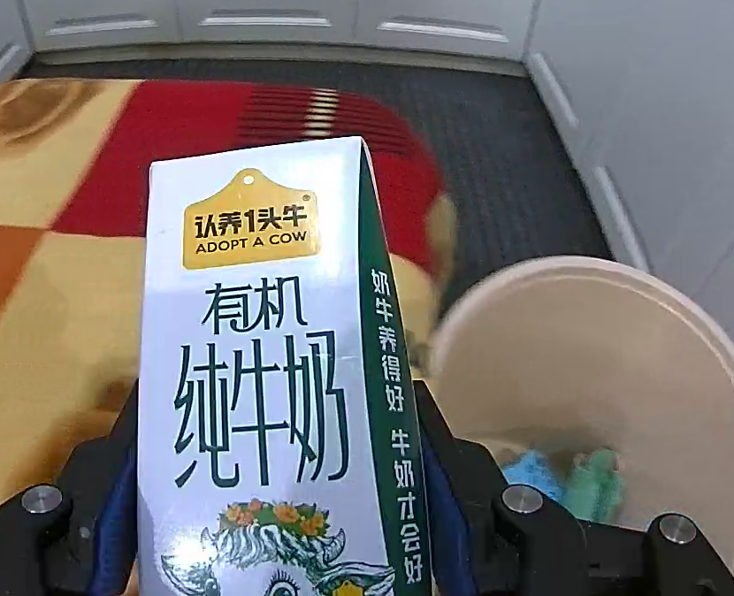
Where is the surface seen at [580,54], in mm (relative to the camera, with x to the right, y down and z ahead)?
(473, -496, 1015)

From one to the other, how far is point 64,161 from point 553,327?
1.184 feet

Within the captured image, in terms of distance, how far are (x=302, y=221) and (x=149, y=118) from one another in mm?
271

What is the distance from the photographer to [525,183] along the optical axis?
1.10 m

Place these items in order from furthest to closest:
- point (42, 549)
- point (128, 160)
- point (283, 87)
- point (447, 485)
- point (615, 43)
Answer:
point (615, 43)
point (283, 87)
point (128, 160)
point (447, 485)
point (42, 549)

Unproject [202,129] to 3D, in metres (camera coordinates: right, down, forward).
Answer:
(-0.100, -0.104, 0.313)

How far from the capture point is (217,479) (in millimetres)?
84

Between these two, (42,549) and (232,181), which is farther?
(232,181)

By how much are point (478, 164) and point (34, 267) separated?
1.02 meters

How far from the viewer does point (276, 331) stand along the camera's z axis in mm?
95

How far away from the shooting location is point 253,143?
0.31 metres

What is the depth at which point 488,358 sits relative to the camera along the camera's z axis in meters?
0.40

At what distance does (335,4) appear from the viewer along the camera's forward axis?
1217 millimetres

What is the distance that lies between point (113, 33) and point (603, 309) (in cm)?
137.9

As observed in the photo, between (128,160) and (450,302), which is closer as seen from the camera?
(128,160)

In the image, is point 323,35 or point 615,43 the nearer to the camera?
point 615,43

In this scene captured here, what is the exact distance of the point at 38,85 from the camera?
13.47 inches

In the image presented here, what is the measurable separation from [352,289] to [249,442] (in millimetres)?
33

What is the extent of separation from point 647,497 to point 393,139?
36.7 centimetres

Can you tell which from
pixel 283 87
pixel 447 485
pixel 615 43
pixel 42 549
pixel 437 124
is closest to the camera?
pixel 42 549

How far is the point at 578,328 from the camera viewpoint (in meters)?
0.40

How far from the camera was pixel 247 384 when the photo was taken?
9.1 cm

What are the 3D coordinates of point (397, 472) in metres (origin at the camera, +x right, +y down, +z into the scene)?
(0.006, 0.029, 0.087)
